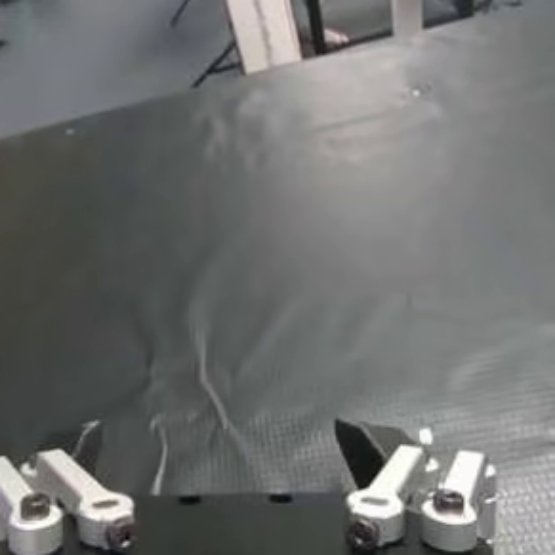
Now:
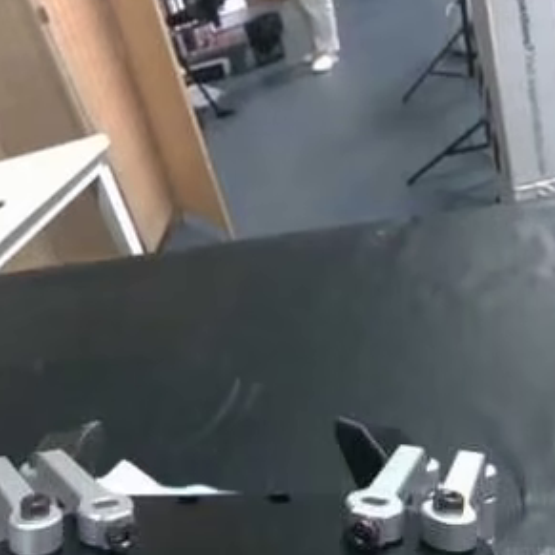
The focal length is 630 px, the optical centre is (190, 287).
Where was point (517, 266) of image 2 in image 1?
[186, 148]
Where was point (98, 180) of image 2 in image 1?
out of view
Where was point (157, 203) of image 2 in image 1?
out of view
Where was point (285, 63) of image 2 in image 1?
out of view
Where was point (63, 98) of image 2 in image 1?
out of view
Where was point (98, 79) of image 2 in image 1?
out of view
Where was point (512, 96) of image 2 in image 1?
[237, 3]
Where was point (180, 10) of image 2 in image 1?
out of view
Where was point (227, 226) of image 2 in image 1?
out of view
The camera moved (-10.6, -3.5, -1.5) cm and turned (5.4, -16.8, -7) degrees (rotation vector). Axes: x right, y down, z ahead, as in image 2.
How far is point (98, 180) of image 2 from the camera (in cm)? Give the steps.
Match in image 1: out of view, so can't triangulate
Depth by eye ≈ 136.8 cm
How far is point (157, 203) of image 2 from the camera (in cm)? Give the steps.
Match in image 1: out of view, so can't triangulate
Depth by eye ≈ 257.9 cm
